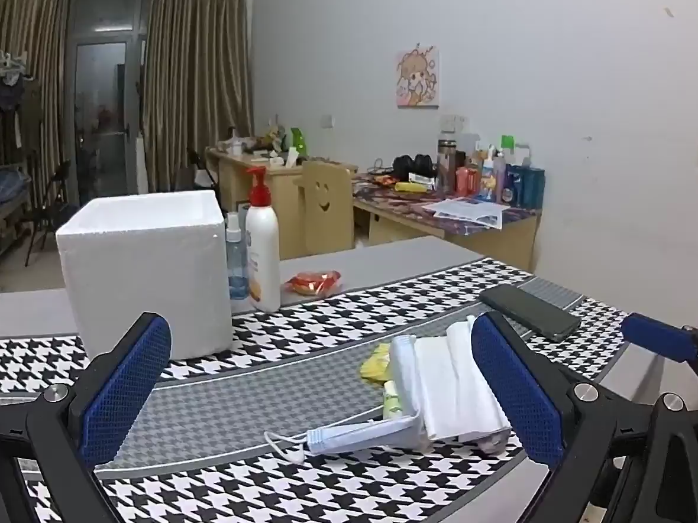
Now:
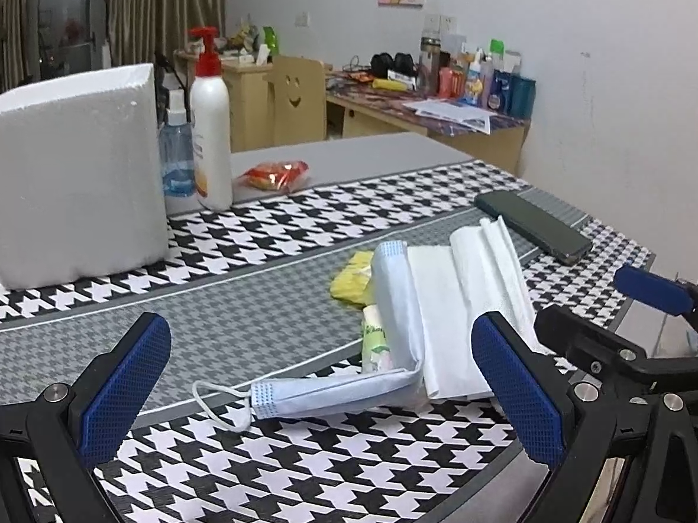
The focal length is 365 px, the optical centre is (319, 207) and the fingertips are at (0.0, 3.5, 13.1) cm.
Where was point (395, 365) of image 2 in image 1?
[403, 415]
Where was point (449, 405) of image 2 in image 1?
[447, 448]
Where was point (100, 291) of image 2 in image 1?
[179, 371]
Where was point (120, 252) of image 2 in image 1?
[195, 342]
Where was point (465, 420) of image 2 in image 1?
[459, 457]
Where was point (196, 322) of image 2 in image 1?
[260, 395]
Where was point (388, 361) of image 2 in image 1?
[400, 415]
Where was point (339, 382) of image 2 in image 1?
[366, 425]
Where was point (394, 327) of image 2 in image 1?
[403, 390]
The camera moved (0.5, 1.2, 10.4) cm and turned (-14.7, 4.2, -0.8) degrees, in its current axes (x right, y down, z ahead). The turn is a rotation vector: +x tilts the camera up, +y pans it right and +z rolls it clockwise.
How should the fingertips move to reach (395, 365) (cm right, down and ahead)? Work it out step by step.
In image 1: (403, 415)
Lens distortion: too large to triangulate
Depth by eye: about 17.3 cm
Right of the camera: about 3.9 cm
Down from the camera: about 8.2 cm
Offset = (right, down, depth) - fingertips = (3.9, 8.2, 17.3) - (0.0, 3.5, 13.1) = (3.9, 4.7, 4.2) cm
Would the fingertips close on that exact spot? no
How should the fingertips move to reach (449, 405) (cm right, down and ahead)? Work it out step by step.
In image 1: (447, 448)
Lens distortion: too large to triangulate
Depth by eye: about 19.1 cm
Right of the camera: about 8.0 cm
Down from the camera: about 12.2 cm
Offset = (right, down, depth) - fingertips = (8.0, 12.2, 19.1) - (0.0, 3.5, 13.1) = (8.0, 8.7, 6.0) cm
Would the fingertips close on that exact spot? no
